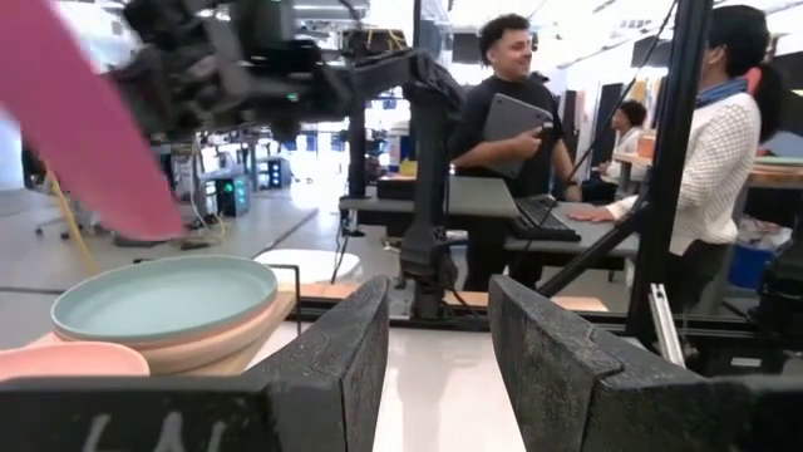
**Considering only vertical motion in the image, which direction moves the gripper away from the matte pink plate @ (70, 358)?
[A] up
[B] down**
A

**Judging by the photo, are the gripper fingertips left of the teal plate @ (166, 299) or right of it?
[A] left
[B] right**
B

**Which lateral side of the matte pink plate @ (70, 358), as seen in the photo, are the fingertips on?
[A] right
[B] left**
A

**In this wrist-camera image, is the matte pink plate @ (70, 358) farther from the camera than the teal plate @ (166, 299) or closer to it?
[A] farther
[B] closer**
B

